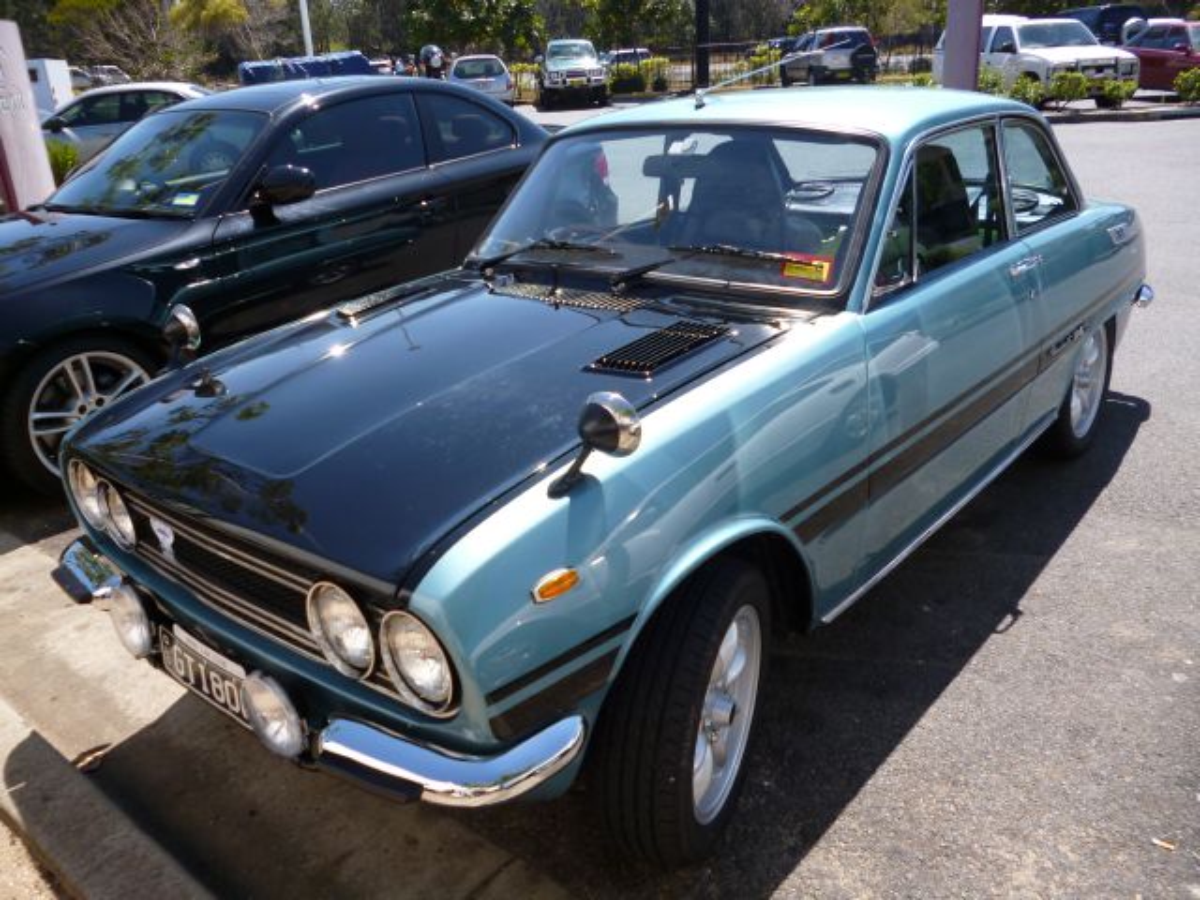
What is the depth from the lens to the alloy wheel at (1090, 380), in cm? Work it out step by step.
Edges: (1103, 326), (1075, 448)
Actual span parallel to the image plane ≈ 44.9 cm
Span in pixels = √((1103 - 1075)² + (448 - 326)²) = 125 px
Focal length ≈ 970 px
Depth = focal length × actual span / span in pixels = 970 × 44.9 / 125 = 348.4 cm
